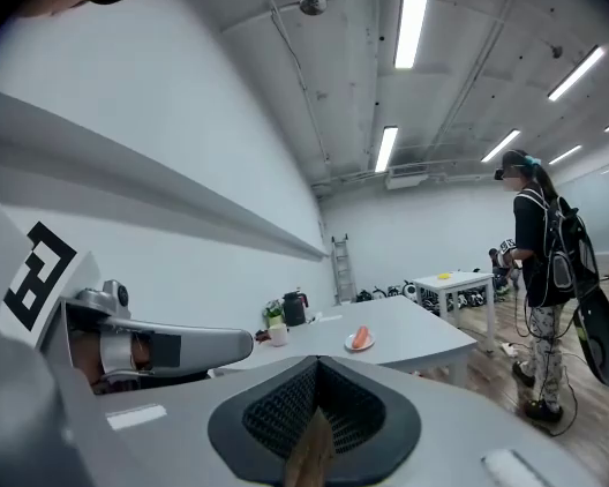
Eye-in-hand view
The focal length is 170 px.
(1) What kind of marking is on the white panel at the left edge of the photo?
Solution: It has a black and white square marker pattern, similar to a simple code tag.
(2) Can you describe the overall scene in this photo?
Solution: This is a wide-angle view of a bright indoor room with white walls and long ceiling lights. White tables hold a few items, including a plate with food and a mug, and a person wearing a headset and a backpack stands on the right. A ladder leans near the far wall, and parts of robotic equipment fill the foreground.
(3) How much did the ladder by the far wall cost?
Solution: The photo doesn't show the ladder's price, so I can't tell.
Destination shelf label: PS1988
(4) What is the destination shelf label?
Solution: PS1988
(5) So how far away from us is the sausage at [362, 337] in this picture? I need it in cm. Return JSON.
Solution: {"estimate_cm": 59}
